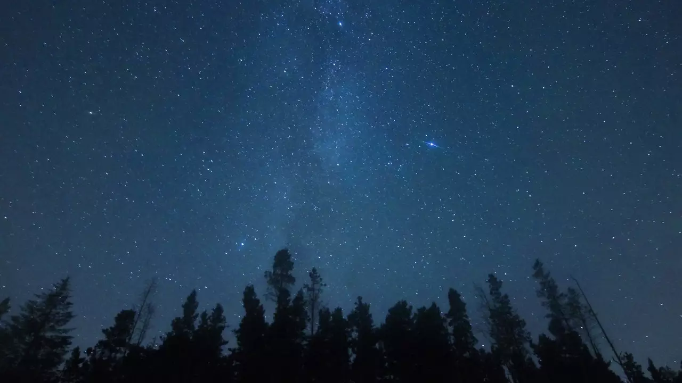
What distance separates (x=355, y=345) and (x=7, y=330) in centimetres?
3252

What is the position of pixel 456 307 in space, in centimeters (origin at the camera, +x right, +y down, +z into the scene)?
(1094, 1104, 3622)

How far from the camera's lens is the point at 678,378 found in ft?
107

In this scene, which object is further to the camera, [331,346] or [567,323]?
[567,323]

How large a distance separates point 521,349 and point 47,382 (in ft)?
133

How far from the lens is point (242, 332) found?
29734 mm

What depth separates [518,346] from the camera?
120ft

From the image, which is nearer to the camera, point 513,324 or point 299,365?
point 299,365

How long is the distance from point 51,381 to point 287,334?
18.5 m

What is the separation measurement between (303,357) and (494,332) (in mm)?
19972

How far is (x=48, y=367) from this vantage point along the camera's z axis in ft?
109

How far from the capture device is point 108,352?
31.3m

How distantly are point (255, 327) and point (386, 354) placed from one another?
34.9ft

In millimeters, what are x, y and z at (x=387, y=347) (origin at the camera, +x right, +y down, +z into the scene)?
(3745, 12662, 31031)

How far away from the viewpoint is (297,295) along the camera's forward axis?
32750 millimetres

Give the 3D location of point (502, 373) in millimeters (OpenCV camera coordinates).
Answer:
(13760, 15529, 32500)

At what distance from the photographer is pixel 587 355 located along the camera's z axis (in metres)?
32.4

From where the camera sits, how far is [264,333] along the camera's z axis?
29188 mm

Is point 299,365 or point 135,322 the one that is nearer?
point 299,365

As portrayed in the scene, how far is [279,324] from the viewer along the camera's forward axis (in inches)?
1142

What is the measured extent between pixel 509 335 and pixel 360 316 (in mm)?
15453
